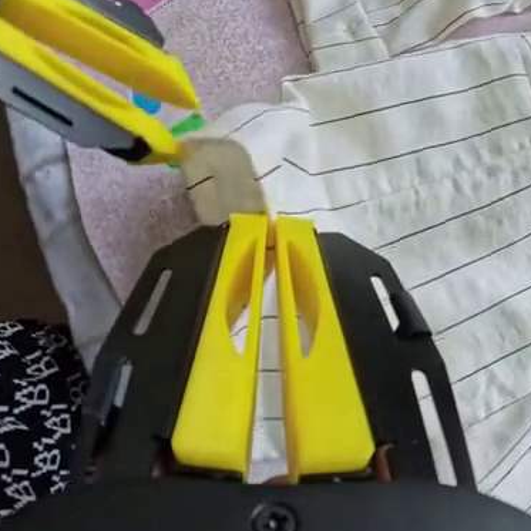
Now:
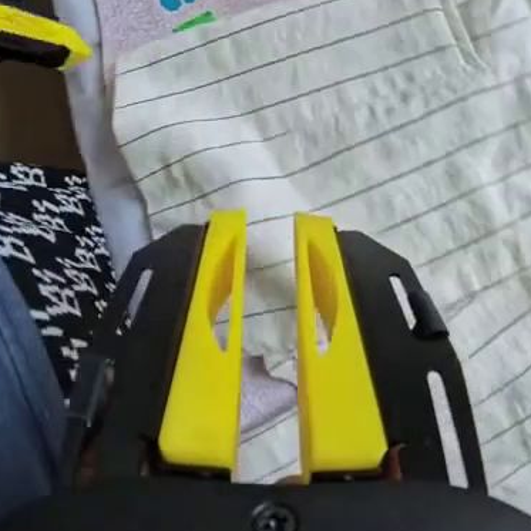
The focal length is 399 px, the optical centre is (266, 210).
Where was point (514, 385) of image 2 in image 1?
out of view
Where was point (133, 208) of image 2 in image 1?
hidden
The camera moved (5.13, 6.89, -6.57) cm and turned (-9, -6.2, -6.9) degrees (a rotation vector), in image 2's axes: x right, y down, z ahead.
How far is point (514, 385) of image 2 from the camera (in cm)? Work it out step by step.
Same point in image 1: out of view, so can't triangulate
Depth by eye ≈ 26.1 cm
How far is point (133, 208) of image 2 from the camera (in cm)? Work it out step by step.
Same point in image 1: hidden, so can't triangulate
Depth by eye ≈ 38.1 cm
